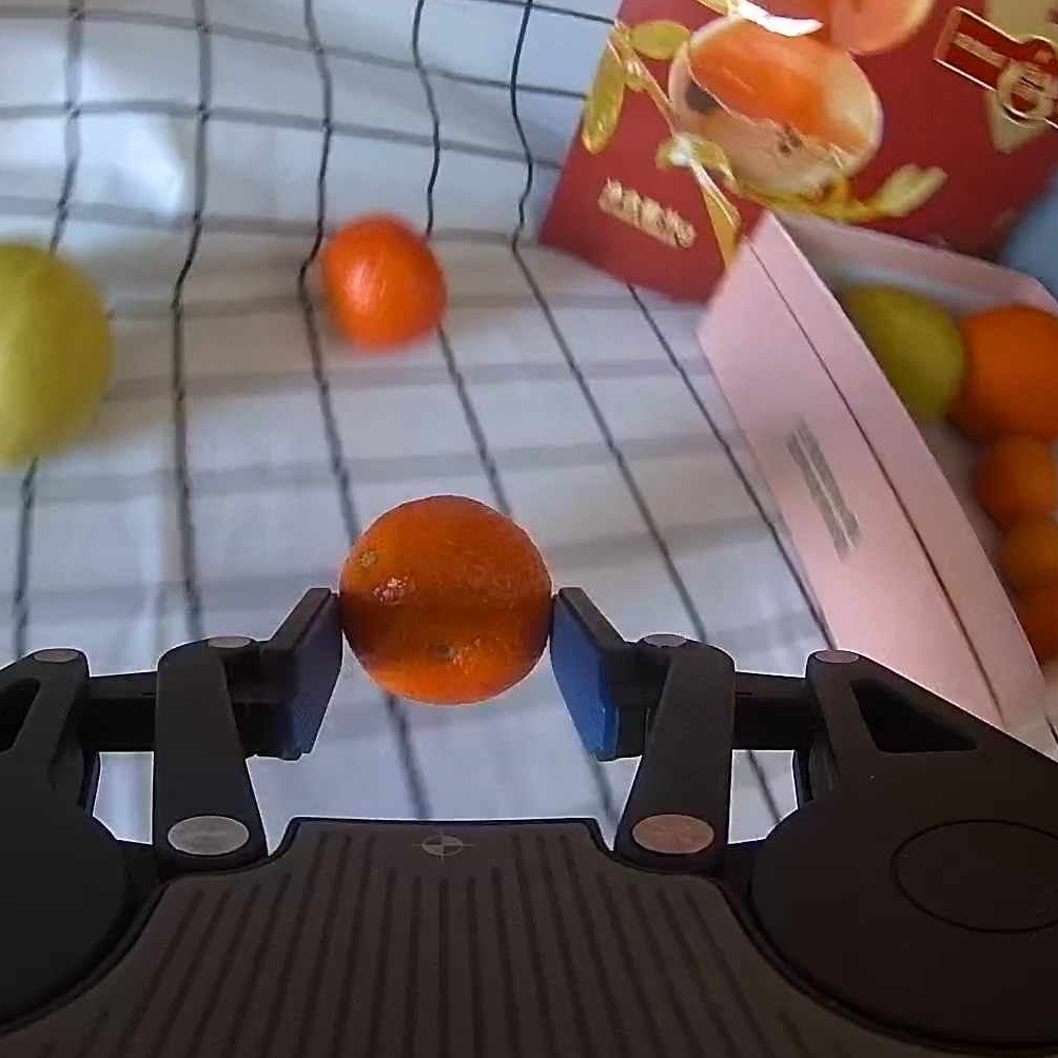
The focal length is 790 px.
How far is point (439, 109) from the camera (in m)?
0.30
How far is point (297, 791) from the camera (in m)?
0.17
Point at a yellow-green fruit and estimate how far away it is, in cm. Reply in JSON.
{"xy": [13, 351], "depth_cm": 17.9}
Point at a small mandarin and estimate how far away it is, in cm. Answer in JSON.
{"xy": [446, 599], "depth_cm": 13.3}
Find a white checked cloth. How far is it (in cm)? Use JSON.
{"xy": [121, 38], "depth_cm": 23.1}
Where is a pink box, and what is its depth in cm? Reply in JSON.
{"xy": [838, 459], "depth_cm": 23.1}
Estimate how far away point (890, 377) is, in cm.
27.3
